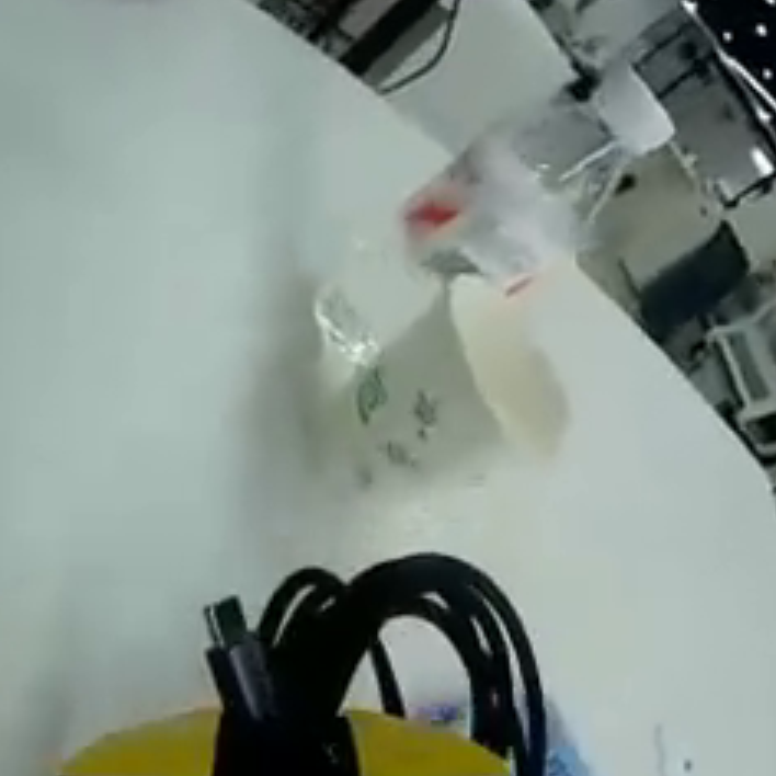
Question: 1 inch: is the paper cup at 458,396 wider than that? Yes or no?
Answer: yes

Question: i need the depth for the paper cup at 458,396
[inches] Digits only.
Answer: 8.7

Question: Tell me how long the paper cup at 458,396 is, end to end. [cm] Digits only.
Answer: 8.0

